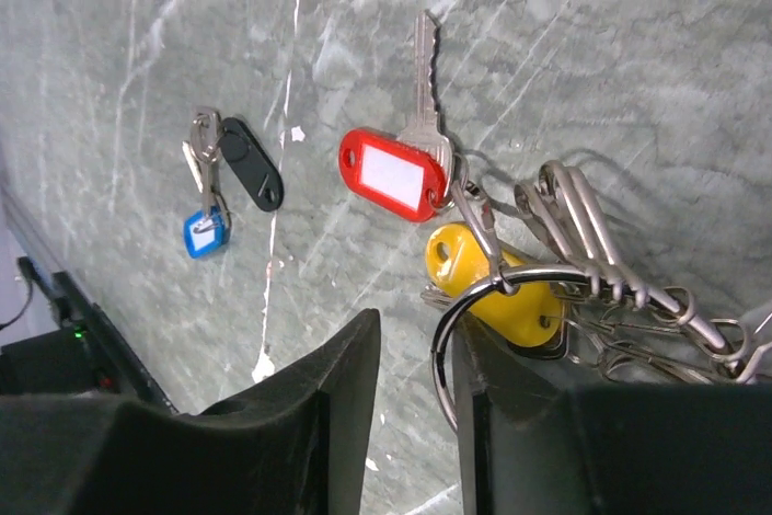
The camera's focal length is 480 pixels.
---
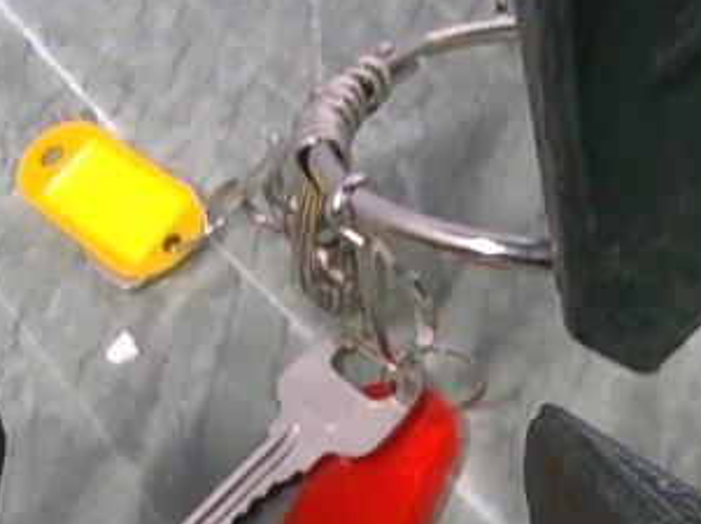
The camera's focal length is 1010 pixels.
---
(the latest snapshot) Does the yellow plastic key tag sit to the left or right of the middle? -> left
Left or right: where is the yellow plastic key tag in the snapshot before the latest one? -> right
